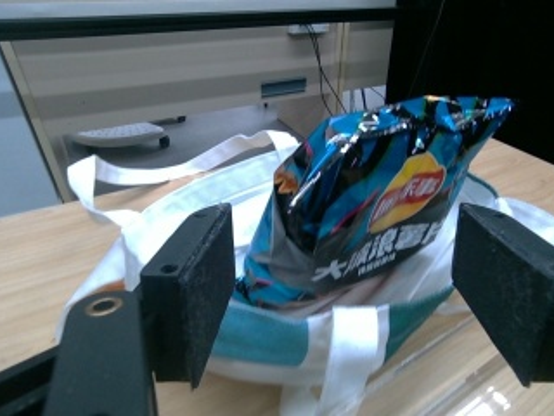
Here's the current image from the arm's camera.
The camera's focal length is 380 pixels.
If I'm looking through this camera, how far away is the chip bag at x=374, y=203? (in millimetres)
205

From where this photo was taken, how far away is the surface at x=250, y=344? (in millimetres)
196

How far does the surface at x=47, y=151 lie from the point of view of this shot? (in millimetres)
1286

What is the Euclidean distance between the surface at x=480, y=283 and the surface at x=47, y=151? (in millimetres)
1454

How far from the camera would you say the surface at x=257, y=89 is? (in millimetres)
1498

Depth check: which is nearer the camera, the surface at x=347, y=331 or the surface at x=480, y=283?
surface at x=480, y=283

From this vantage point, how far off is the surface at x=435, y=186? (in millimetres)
225

